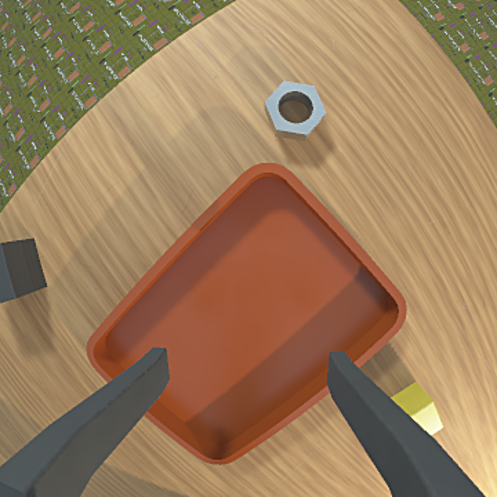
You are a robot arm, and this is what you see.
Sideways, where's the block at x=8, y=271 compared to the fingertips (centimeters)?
19.6 cm left
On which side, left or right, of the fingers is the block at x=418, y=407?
right
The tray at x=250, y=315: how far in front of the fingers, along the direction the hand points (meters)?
0.069 m
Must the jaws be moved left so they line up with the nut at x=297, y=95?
no
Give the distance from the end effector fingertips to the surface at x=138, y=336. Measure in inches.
4.7 in
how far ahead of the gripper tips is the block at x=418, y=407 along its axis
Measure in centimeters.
3.7 cm
